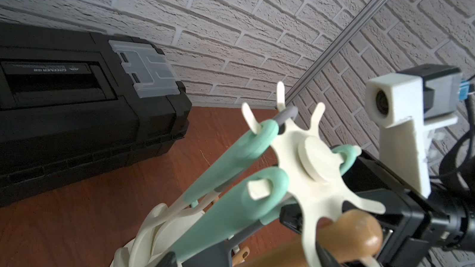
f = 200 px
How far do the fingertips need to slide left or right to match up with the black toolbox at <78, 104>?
It's 238 millimeters left.
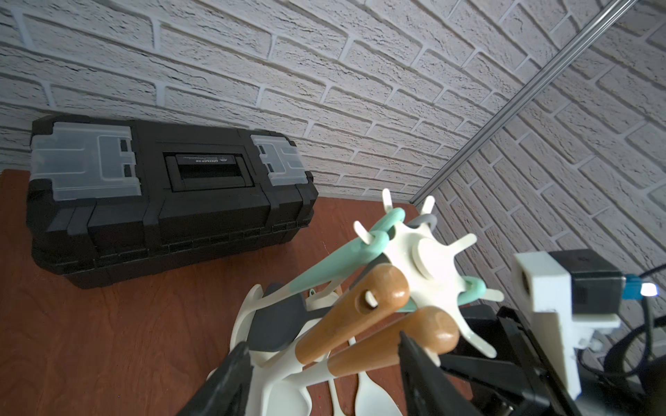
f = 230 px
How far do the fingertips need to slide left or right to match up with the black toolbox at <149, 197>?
It's 245 millimeters left.
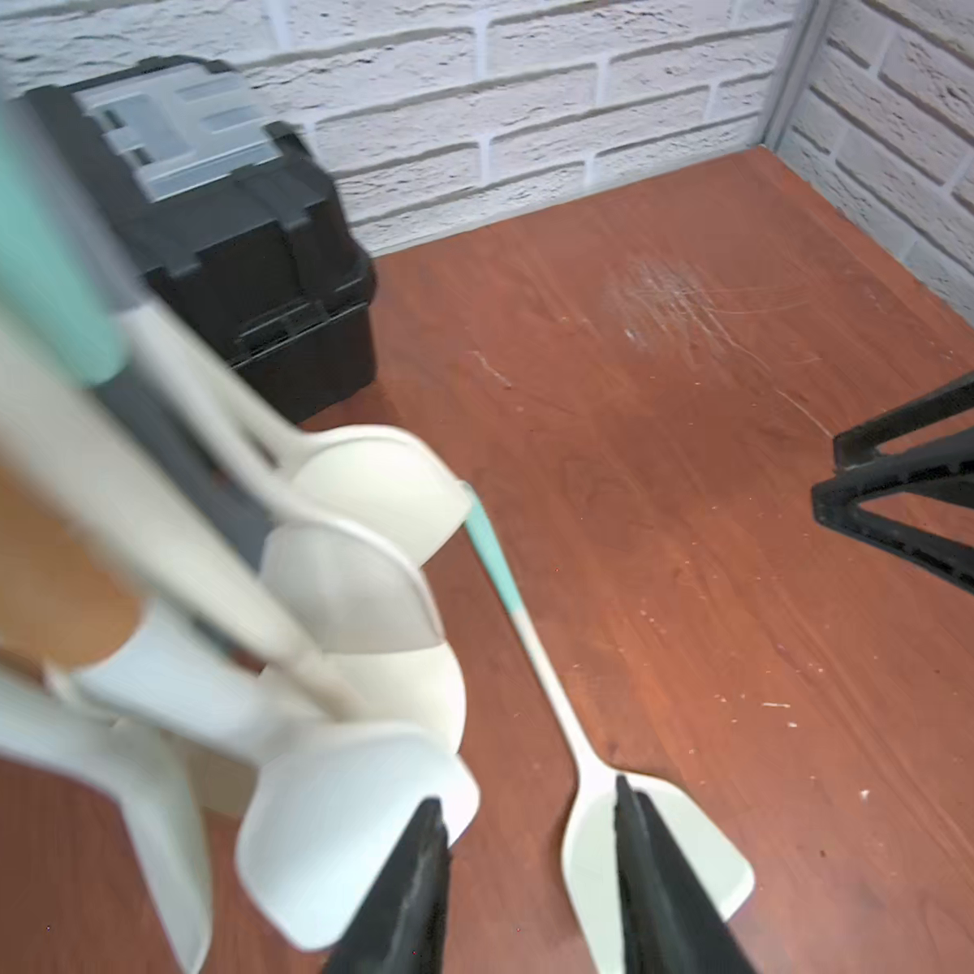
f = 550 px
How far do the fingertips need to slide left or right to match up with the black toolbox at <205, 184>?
It's 199 millimeters left.
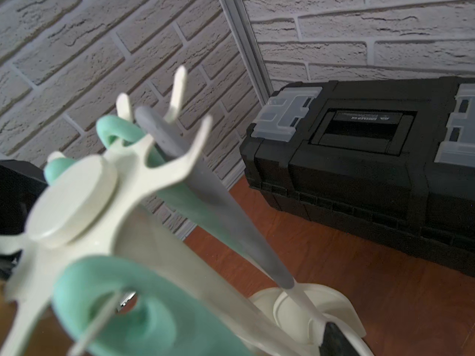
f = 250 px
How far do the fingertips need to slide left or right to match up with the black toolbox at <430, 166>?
It's 196 millimeters right.
